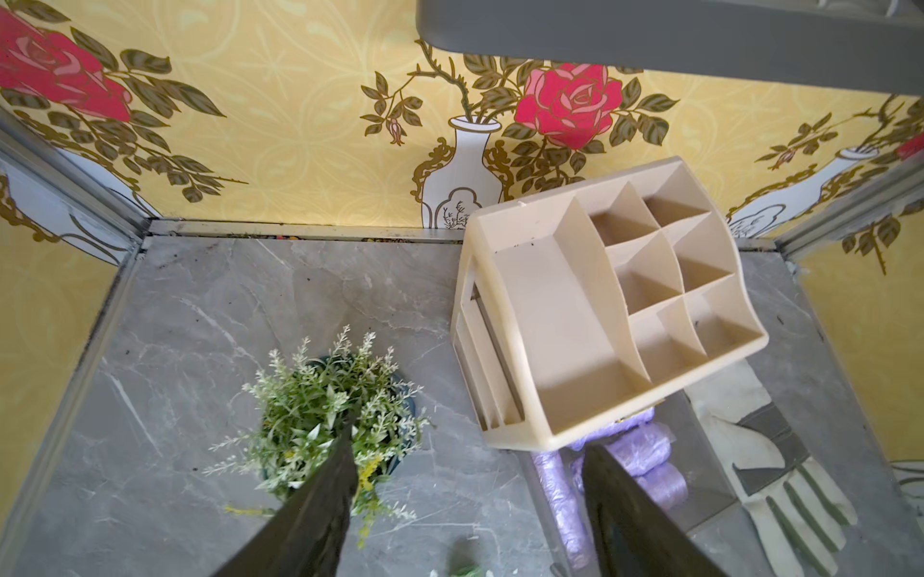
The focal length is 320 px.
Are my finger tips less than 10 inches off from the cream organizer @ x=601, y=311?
yes
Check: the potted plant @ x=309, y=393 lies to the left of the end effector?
yes
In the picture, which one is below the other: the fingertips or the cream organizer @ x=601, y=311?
the fingertips
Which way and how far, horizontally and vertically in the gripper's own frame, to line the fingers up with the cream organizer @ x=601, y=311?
right 4.4 inches, down 2.0 inches
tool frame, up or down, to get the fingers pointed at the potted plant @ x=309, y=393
down
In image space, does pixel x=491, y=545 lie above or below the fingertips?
below
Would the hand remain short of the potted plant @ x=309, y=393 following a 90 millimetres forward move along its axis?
yes
